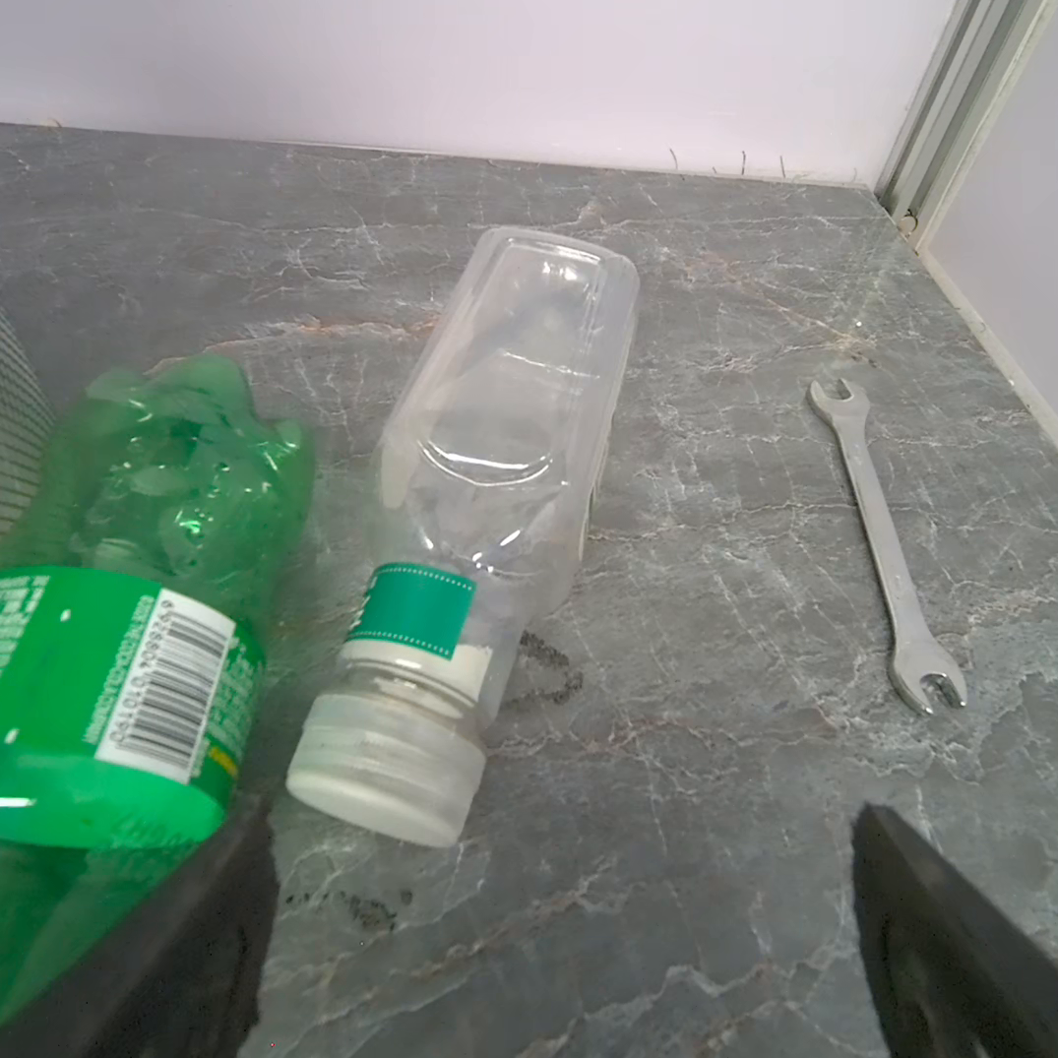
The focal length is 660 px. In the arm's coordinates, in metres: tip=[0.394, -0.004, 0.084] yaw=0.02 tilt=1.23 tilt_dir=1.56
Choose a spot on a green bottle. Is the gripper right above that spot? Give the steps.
Green bottle: at (42, 777)
Going straight down, the gripper lands at: (530, 954)
Gap right in the image: about -0.085 m
Gap up in the image: about 0.014 m
Image right, in the arm's axes = (cos(yaw), sin(yaw)) = (cos(0.02), sin(0.02)) = (1.000, 0.020)
Image up, in the arm's axes = (-sin(yaw), cos(yaw)) = (-0.020, 1.000)
Move = gap right * image right + gap up * image up = -0.085 * (1.000, 0.020) + 0.014 * (-0.020, 1.000) = (-0.085, 0.012) m
Target = tip + move = (0.394, -0.004) + (-0.085, 0.012) = (0.309, 0.008) m
Distance to move = sqrt((-0.085)^2 + 0.012^2) = 0.086 m
Lined up (within 0.02 m)? 0.086 >= 0.02, so no
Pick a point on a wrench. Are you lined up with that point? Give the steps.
Wrench: at (921, 663)
Going straight down, the gripper lands at: (530, 954)
Gap right in the image: about 0.117 m
Gap up in the image: about 0.068 m
Image right, in the arm's axes = (cos(yaw), sin(yaw)) = (cos(0.02), sin(0.02)) = (1.000, 0.020)
Image up, in the arm's axes = (-sin(yaw), cos(yaw)) = (-0.020, 1.000)
Move = gap right * image right + gap up * image up = 0.117 * (1.000, 0.020) + 0.068 * (-0.020, 1.000) = (0.116, 0.070) m
Target = tip + move = (0.394, -0.004) + (0.116, 0.070) = (0.510, 0.066) m
Distance to move = sqrt(0.116^2 + 0.070^2) = 0.135 m
Lined up (within 0.02 m)? 0.135 >= 0.02, so no
